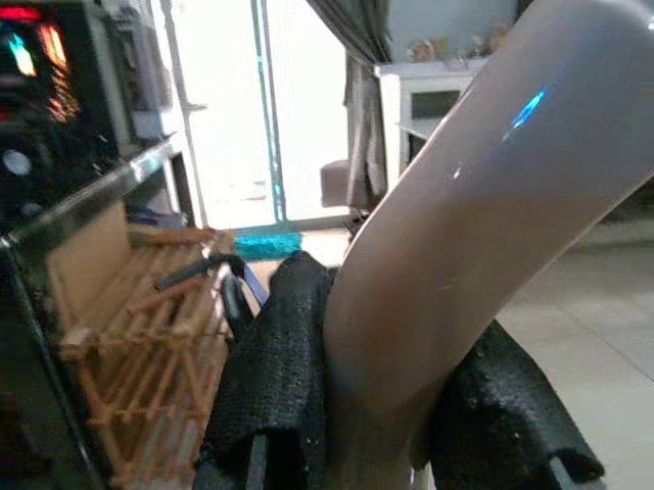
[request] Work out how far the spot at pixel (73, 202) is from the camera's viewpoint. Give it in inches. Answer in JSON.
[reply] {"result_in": 33.5}
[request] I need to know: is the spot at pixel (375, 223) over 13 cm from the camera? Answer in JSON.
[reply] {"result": false}
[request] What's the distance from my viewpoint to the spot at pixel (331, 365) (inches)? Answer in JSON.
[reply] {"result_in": 2.5}
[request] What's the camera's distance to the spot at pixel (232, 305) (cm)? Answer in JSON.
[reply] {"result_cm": 96.5}
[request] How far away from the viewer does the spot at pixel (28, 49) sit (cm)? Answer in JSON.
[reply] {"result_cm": 109.4}
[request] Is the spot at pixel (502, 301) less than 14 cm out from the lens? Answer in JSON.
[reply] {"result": true}
